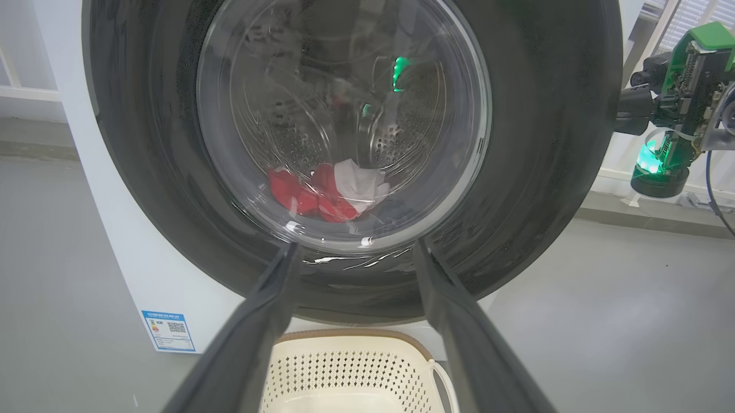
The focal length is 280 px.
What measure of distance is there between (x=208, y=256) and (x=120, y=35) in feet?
0.798

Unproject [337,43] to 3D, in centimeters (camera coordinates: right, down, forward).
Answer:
(-3.2, -17.0, 30.3)

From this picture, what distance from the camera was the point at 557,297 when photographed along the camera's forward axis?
0.797 meters

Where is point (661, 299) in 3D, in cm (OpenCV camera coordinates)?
(94.7, 32.4, 84.1)

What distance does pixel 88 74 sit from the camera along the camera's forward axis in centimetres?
23.2

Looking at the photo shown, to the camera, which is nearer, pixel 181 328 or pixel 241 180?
pixel 241 180

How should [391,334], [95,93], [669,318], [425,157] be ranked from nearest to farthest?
[95,93] → [425,157] → [391,334] → [669,318]

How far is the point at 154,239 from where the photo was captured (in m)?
0.360

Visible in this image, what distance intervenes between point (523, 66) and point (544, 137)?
74 mm

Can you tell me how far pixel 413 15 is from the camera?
281mm

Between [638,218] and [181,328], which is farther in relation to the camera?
[638,218]

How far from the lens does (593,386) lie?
566 millimetres

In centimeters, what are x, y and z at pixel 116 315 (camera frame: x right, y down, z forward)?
(-51.4, 24.1, 55.0)

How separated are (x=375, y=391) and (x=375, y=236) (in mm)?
311

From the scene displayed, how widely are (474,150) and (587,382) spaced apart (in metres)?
0.620

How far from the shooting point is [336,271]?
380mm

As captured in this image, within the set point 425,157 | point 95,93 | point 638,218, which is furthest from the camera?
point 638,218

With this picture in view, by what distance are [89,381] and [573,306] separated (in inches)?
43.80

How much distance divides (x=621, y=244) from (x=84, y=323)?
66.88 inches

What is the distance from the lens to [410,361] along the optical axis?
458mm

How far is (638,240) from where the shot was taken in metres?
1.149

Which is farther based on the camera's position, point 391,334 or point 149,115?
point 391,334

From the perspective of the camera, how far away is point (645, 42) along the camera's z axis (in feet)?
3.546
